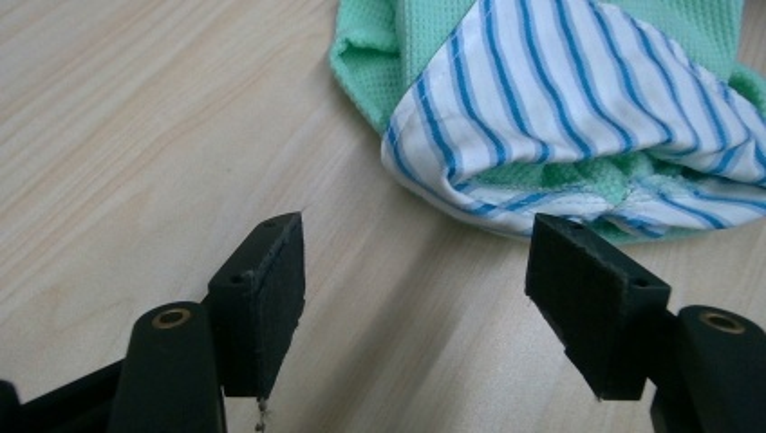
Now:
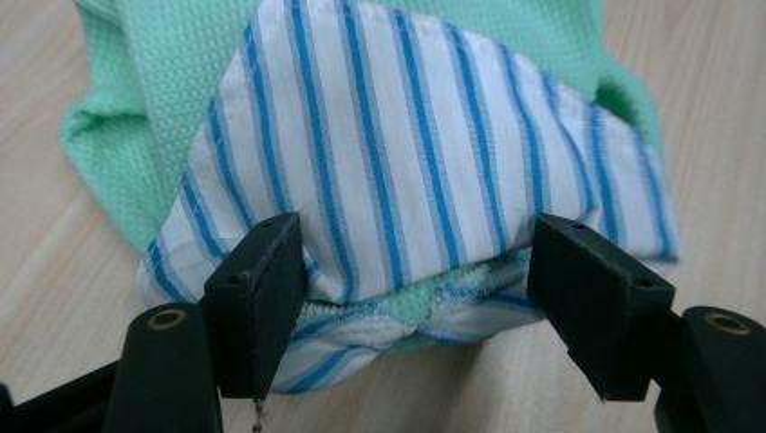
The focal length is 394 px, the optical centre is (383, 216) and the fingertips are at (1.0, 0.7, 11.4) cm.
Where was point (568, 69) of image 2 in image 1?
[708, 58]
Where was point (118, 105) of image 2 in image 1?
[367, 39]
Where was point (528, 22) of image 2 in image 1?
[680, 20]
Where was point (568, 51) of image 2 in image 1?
[709, 46]
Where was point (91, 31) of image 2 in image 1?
out of view
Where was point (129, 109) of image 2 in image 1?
[374, 43]
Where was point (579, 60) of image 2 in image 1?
[717, 53]
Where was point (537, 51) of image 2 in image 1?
[686, 41]
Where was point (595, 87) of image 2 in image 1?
[728, 75]
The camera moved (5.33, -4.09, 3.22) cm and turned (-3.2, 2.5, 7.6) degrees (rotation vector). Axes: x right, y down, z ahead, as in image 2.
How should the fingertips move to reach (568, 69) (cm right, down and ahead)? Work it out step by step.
Same point in image 1: (708, 58)
Lens distortion: small
With the camera's turn undone = (708, 58) rotated by (3.2, -2.5, -7.6) degrees = (664, -3)
Parallax in x = 664 − 568 = 96 px
Pixels from centre = 664 − 383 = 281 px
Depth = (focal length × move right − pixels from centre × move ahead) ÷ parallax = (394 × 5.33 − 281 × 3.22) ÷ 96 = (2100.02 − 904.82) ÷ 96 = 1195.2 ÷ 96 = 12.5 cm
Right of the camera = (x − centre x) × depth ÷ focal length = (568 − 383) × 12.5 ÷ 394 = 5.9 cm
Down from the camera = (y − centre y) × depth ÷ focal length = (69 − 216) × 12.5 ÷ 394 = -4.7 cm
From the fingertips = (right, down, depth) − fingertips = (5.9, -4.7, 12.5) − (1.0, 0.7, 11.4) = (4.9, -5.4, 1.1) cm
Between the fingers? no
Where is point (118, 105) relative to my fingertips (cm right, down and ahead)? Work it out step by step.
Same point in image 1: (367, 39)
Lens distortion: small
With the camera's turn undone = (367, 39) rotated by (3.2, -2.5, -7.6) degrees = (324, 16)
Parallax in x = 324 − 118 = 206 px
Pixels from centre = 324 − 383 = -59 px
Depth = (focal length × move right − pixels from centre × move ahead) ÷ parallax = (394 × 5.33 − (-59) × 3.22) ÷ 206 = (2100.02 − (-189.98)) ÷ 206 = 2290 ÷ 206 = 11.1 cm
Right of the camera ≈ -7.6 cm
Down from the camera ≈ -3.2 cm
From the fingertips = (right, down, depth) − fingertips = (-7.6, -3.2, 11.1) − (1.0, 0.7, 11.4) = (-8.6, -3.9, -0.3) cm
Between the fingers? no
